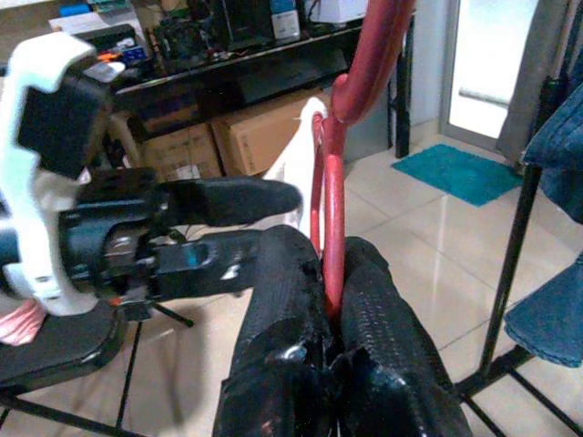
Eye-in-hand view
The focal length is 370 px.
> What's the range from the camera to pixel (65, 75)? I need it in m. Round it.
0.12 meters
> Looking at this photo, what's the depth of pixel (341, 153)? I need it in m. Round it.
0.08 meters
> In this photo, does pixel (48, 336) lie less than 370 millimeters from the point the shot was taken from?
No
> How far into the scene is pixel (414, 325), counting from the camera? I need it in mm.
64 millimeters
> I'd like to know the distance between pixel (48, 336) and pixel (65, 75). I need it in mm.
854 millimeters
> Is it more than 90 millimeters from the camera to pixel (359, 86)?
No
